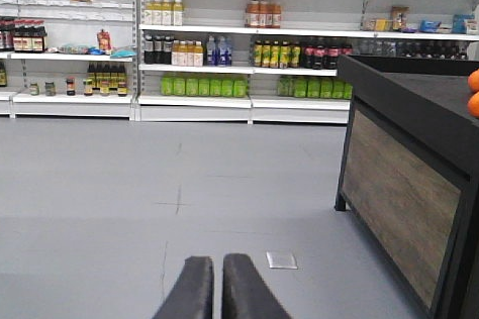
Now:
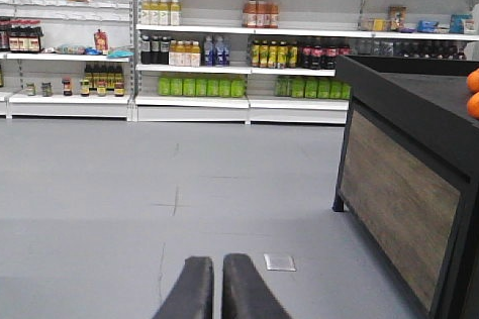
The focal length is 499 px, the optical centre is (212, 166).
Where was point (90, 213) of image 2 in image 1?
[93, 211]
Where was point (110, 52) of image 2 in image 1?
[113, 52]
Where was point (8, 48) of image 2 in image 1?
[12, 48]
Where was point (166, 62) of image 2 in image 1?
[169, 61]
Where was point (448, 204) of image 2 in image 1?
[448, 202]
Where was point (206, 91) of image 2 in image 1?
[209, 91]
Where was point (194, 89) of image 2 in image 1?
[197, 89]
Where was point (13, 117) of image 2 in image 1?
[17, 117]
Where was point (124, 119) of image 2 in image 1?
[127, 119]
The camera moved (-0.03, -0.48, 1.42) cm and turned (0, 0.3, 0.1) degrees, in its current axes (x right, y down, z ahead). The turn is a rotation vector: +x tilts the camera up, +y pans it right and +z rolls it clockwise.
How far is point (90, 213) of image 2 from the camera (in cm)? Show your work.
In image 1: (93, 211)
Lens distortion: small
With the camera's turn undone = (93, 211) rotated by (0, -0.3, -0.1) degrees = (90, 211)
Parallax in y = 211 - 213 = -2 px, too small to triangulate
Depth by eye ≈ 236.1 cm
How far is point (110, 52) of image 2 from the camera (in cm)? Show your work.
In image 1: (113, 52)
Lens distortion: small
With the camera's turn undone = (113, 52) rotated by (0, -0.3, -0.1) degrees = (110, 52)
Parallax in x = 110 - 110 = 0 px, too small to triangulate
Depth by eye ≈ 390.8 cm
